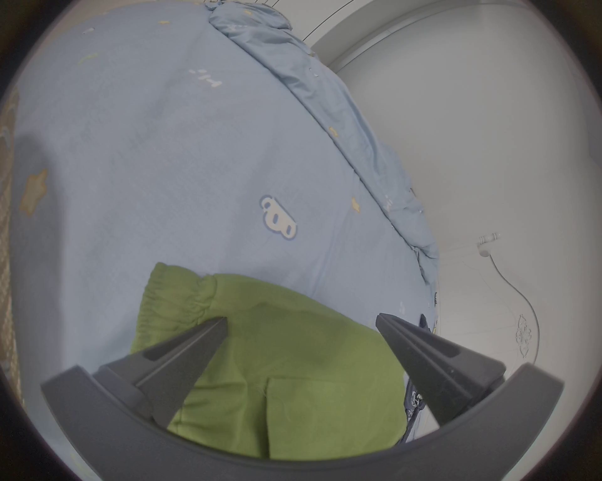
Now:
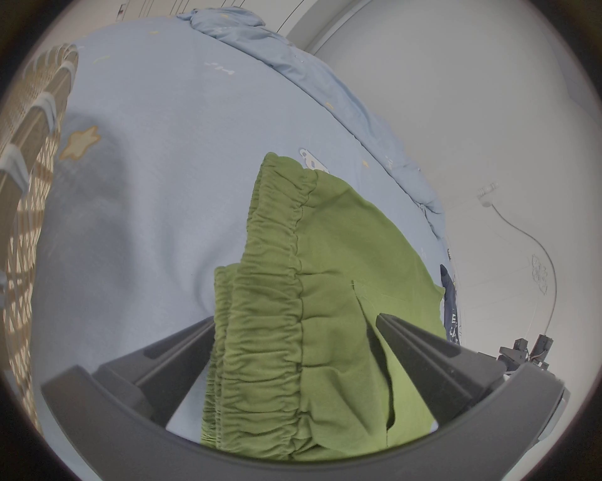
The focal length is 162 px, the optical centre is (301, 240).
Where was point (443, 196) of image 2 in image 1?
[442, 236]
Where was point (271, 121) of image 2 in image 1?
[236, 158]
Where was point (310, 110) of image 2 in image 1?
[304, 137]
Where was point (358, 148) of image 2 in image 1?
[353, 186]
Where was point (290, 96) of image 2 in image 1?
[282, 119]
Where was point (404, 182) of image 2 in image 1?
[400, 225]
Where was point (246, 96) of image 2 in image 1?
[217, 121]
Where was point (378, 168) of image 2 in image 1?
[373, 210]
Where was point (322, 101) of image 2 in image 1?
[325, 125]
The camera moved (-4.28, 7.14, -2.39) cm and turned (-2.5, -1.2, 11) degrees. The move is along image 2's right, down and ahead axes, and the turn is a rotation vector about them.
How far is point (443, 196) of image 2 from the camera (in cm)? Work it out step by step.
In image 1: (442, 236)
Lens distortion: too large to triangulate
Depth by eye ≈ 112.1 cm
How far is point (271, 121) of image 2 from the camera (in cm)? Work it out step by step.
In image 1: (236, 158)
Lens distortion: too large to triangulate
Depth by eye ≈ 17.2 cm
